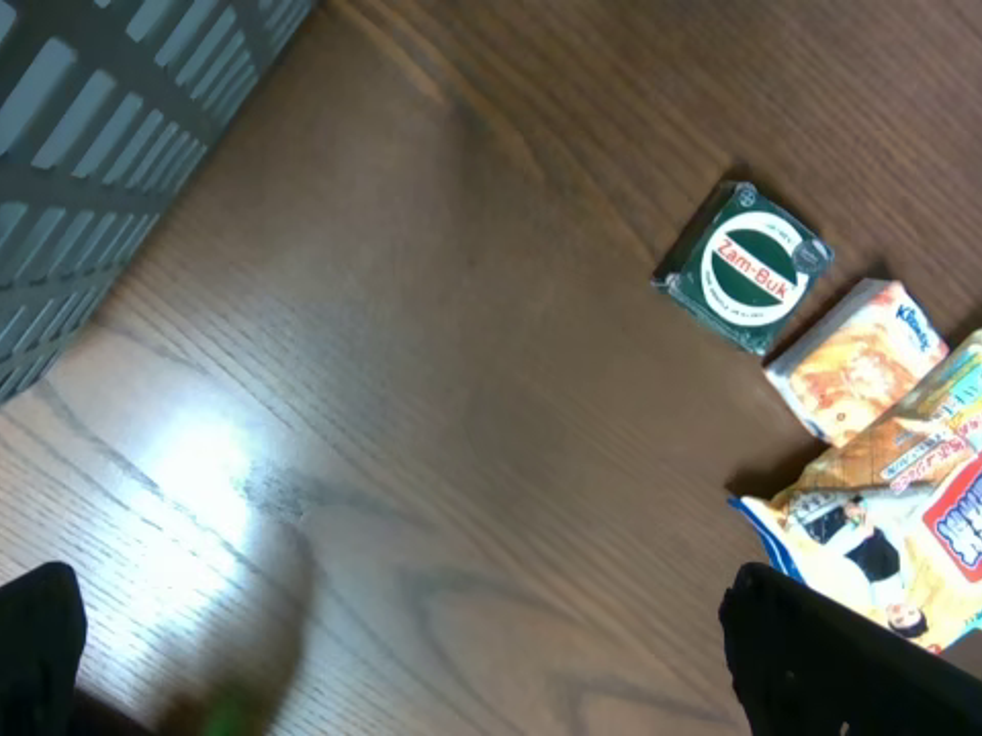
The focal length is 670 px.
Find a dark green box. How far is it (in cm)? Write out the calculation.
Position in the image: (745, 264)
Edge pixels: (703, 323), (783, 211)
Apparent size = √((783 − 703)² + (323 − 211)²) = 138 px
Real size ≈ 6.6 cm
Distance from the camera = focal length × real size ÷ apparent size = 670 × 6.6 ÷ 138 = 32.0 cm
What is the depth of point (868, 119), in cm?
34.3
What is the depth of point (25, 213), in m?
0.162
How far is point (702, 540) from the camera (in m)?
0.373
